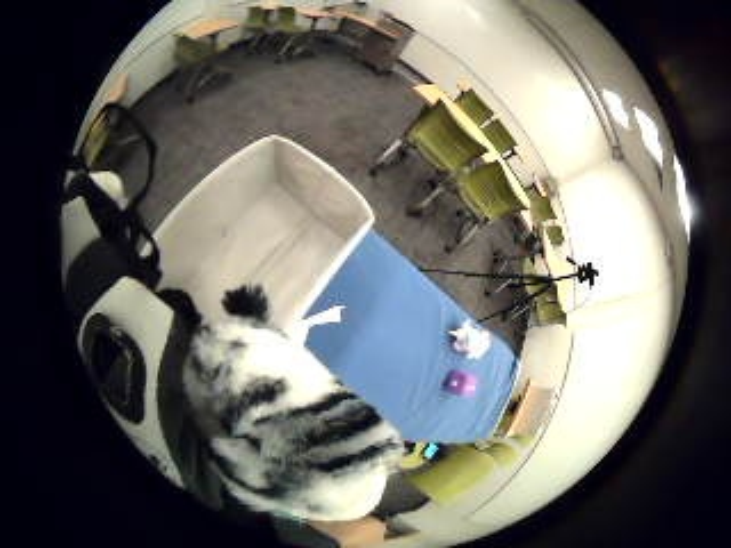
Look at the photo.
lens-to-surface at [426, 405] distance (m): 0.35
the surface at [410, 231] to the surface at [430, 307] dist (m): 1.01
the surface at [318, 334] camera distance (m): 0.34
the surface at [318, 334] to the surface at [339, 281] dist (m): 0.12
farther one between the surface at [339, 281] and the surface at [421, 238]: surface at [421, 238]
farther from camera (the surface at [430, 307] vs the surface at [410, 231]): surface at [410, 231]
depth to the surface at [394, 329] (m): 0.37
